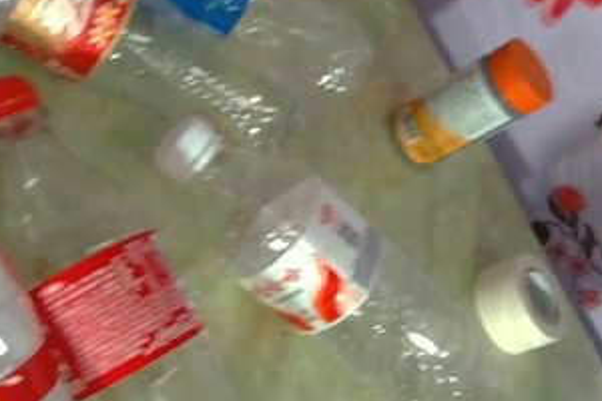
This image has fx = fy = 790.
**Which is nearer in depth, the orange-capped vial or the red-label bottle? Answer in JSON.**
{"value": "red-label bottle"}

**What's the actual width across the orange-capped vial, in m? No need to be exact. Answer in JSON.**
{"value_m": 0.05}

**How long does the orange-capped vial measure from end to end, in m? No need to be exact. Answer in JSON.**
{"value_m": 0.12}

